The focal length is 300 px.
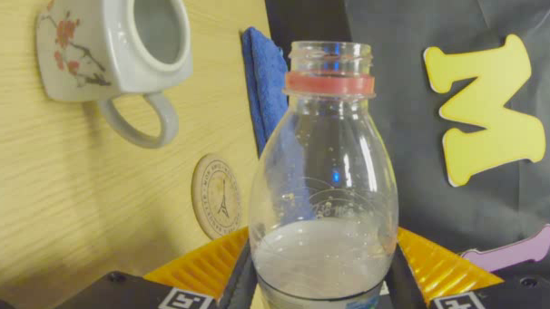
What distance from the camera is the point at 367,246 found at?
98mm

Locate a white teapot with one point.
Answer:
(93, 39)

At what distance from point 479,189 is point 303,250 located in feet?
2.235

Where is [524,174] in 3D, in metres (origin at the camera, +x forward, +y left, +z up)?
(0.547, -0.601, -0.078)

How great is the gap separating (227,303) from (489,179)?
71.7 cm

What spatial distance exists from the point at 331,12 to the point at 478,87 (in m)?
0.407

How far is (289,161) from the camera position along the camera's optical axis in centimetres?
10.1

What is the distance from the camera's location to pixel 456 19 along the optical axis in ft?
1.778

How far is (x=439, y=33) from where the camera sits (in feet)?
1.852

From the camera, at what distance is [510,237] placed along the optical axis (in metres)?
0.557

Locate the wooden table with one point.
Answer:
[15,175]

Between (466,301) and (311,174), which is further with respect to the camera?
(311,174)

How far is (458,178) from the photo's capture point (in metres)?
0.604

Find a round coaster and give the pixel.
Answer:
[217, 196]

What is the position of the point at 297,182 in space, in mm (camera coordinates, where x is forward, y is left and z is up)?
(100, -7, -11)

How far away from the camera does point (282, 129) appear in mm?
106

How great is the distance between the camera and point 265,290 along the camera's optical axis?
0.377ft

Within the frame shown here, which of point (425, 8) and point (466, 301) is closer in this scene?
point (466, 301)

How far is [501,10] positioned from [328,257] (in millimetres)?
800

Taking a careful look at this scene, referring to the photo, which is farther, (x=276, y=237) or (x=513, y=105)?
(x=513, y=105)
